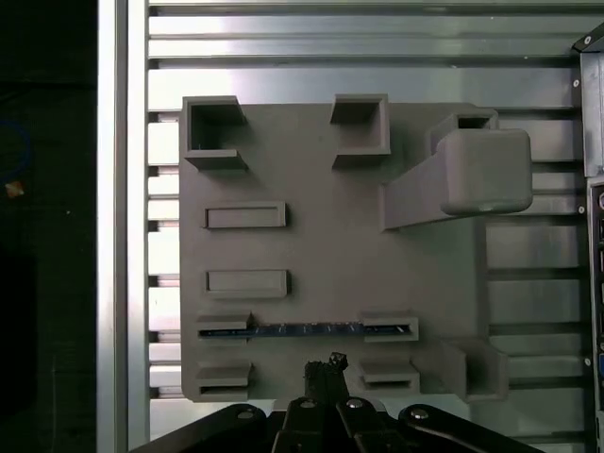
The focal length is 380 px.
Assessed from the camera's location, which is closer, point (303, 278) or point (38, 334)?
point (303, 278)

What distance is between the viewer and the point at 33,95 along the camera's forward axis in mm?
1096

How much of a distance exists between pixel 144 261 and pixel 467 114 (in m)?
0.24

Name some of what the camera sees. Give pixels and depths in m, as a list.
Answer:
- tall post [471, 179]: 0.126 m
- grey holder [321, 237]: 0.263 m
- ram stick [308, 329]: 0.243 m

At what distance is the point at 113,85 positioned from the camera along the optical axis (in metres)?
0.27

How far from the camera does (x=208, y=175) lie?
26.5cm

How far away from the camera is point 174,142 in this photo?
0.27m

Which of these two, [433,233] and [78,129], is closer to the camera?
[433,233]

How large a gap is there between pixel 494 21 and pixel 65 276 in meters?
1.19

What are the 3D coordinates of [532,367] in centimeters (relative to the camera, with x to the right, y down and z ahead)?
(17.0, 10.0, 27.1)

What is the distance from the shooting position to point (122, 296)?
10.60 inches

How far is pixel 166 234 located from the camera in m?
0.27

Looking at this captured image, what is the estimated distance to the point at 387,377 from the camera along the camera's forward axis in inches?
9.36

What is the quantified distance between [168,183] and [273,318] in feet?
0.40

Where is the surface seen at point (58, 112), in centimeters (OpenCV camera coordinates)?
(-71.6, -35.2, 109.5)

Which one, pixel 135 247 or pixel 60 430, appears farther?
pixel 60 430

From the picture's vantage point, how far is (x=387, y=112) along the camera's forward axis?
22.9cm

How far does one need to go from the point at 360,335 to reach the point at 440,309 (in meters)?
0.07
